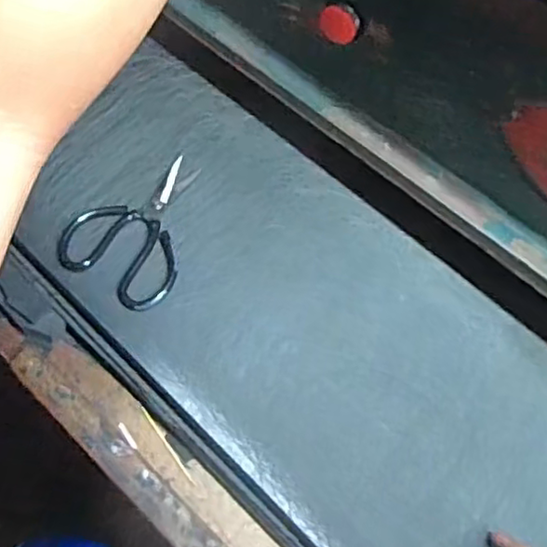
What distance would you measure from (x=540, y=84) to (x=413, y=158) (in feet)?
0.480

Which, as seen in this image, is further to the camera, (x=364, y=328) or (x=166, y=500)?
(x=364, y=328)

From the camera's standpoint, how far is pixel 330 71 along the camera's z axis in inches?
26.02

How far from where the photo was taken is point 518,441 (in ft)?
2.204

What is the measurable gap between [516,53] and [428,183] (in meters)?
0.160

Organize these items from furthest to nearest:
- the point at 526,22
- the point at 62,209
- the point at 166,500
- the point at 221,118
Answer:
the point at 221,118 > the point at 62,209 > the point at 166,500 > the point at 526,22

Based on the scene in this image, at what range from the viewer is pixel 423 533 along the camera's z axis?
0.636 m

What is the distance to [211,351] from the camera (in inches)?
26.19

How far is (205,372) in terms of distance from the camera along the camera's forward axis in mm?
656

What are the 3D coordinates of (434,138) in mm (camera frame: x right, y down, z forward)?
(147, -131, 639)

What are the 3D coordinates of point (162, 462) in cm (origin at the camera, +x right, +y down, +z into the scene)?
(-12.0, 19.5, 67.7)

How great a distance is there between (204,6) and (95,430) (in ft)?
1.536

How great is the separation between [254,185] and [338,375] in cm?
23.4

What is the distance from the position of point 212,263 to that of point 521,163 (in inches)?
12.15

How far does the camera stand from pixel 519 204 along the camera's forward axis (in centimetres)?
63.6

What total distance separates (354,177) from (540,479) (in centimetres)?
34.8

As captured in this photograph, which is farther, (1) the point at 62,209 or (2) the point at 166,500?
(1) the point at 62,209

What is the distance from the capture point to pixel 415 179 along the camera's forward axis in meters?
0.676

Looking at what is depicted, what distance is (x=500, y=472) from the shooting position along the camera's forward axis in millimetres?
658

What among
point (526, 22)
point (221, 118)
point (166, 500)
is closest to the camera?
point (526, 22)

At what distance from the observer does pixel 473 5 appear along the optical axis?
0.546m

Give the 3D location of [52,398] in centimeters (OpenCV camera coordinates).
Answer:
(-23.1, 12.9, 64.9)
